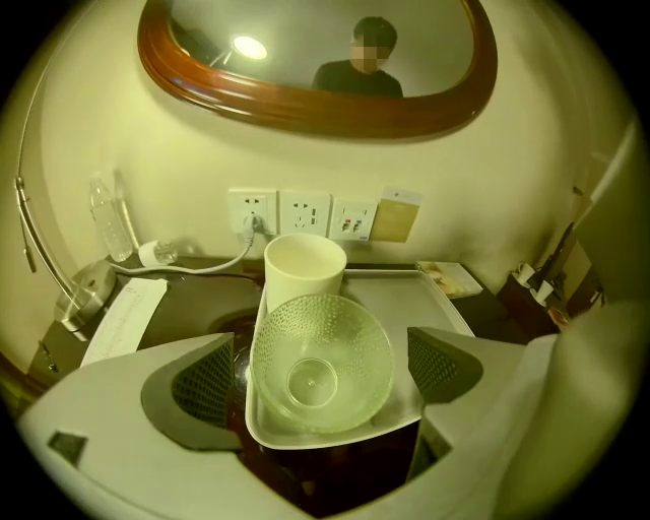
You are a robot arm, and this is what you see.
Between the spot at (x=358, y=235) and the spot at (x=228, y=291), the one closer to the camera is the spot at (x=228, y=291).
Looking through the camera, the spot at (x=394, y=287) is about 10.6 inches away.
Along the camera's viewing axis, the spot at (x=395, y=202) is 11.3 inches out.
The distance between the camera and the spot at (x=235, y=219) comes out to 10.5 inches.
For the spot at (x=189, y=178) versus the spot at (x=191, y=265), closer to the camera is the spot at (x=189, y=178).
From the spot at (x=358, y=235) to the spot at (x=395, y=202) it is 4.1 inches.
